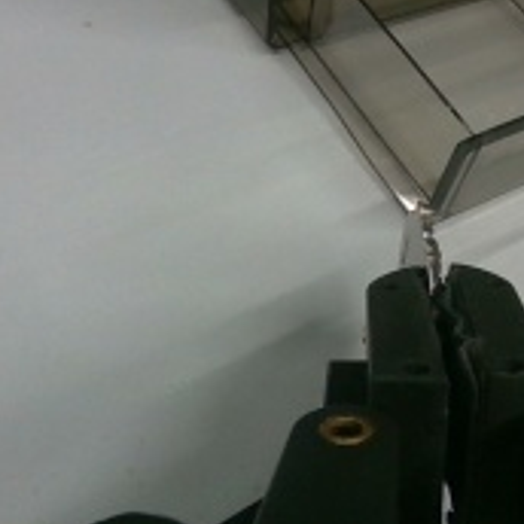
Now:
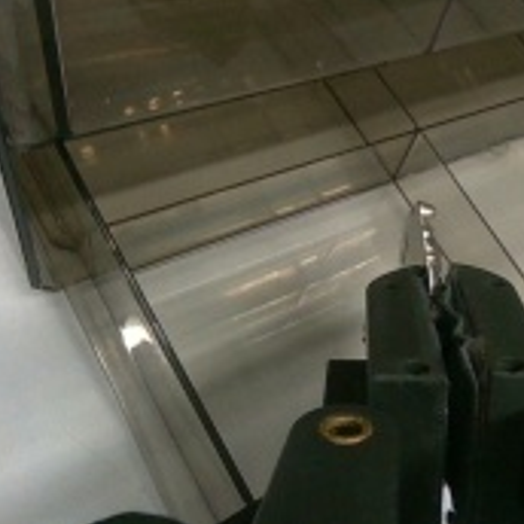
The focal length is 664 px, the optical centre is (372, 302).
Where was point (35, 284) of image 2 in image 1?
[268, 43]
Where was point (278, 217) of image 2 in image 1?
[423, 12]
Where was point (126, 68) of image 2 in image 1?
out of view
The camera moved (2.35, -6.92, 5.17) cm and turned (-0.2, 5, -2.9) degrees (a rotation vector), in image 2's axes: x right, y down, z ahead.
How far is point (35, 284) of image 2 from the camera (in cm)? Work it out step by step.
Match in image 1: (268, 43)
Lens distortion: small
Without the rotation = (268, 43) rotated by (0.2, -5, 2.9) degrees = (221, 29)
Parallax in y = 29 - 284 = -255 px
Pixels from centre = 29 - 302 = -273 px
Depth = (focal length * move down - pixels from centre * move ahead) / parallax = (664 * (-6.92) - (-273) * 5.17) / (-255) = (-4594.88 - (-1411.41)) / (-255) = -3183.47 / (-255) = 12.5 cm
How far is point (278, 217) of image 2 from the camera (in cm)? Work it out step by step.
Match in image 1: (423, 12)
Lens distortion: small
Without the rotation = (423, 12) rotated by (0.2, -5, 2.9) degrees = (380, 12)
Parallax in y = 12 - 217 = -205 px
Pixels from centre = 12 - 302 = -290 px
Depth = (focal length * move down - pixels from centre * move ahead) / parallax = (664 * (-6.92) - (-290) * 5.17) / (-205) = (-4594.88 - (-1499.3)) / (-205) = -3095.58 / (-205) = 15.1 cm
